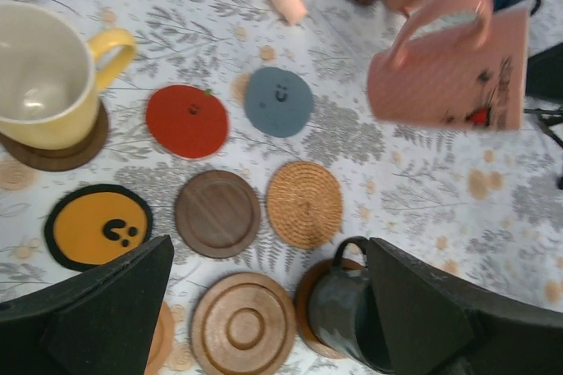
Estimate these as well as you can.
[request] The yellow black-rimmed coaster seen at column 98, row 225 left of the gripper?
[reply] yes
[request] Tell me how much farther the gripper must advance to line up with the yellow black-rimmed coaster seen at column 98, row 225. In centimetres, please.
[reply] 10.6cm forward.
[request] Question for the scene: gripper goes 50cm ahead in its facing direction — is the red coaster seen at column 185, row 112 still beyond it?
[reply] no
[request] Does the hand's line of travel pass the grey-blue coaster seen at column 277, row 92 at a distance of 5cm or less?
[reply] no
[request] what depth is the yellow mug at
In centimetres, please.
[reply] Depth: 29.6cm.
